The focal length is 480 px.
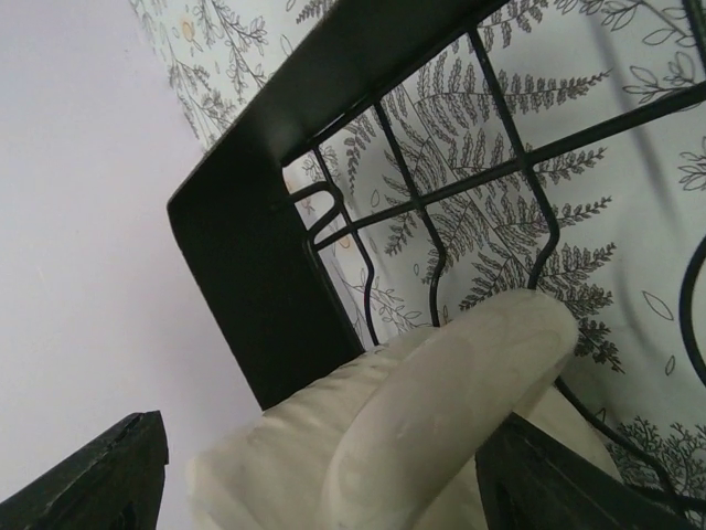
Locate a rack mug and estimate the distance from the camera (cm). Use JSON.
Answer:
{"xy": [437, 377], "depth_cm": 7.9}

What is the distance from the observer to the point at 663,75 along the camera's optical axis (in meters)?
0.107

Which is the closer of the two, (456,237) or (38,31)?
(456,237)

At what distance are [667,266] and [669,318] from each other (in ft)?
0.048

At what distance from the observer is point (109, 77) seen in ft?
0.844

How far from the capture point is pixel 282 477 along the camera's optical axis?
0.336 ft

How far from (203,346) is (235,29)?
0.167 meters

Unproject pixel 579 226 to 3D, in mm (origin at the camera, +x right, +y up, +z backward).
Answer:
(61, 10, -135)

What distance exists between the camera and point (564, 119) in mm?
125

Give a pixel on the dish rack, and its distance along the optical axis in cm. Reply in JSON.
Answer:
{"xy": [249, 254], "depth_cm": 17.6}

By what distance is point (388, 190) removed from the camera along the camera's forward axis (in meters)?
0.181

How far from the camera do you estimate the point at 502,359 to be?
0.083 metres

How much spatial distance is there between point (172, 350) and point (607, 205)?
0.220m

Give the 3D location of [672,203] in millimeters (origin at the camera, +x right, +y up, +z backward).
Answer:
(73, 14, -116)

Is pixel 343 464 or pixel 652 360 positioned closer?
pixel 343 464

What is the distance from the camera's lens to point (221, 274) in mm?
169

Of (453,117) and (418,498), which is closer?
(418,498)

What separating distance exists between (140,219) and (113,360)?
7.8 centimetres

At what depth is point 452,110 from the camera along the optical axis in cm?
14.7
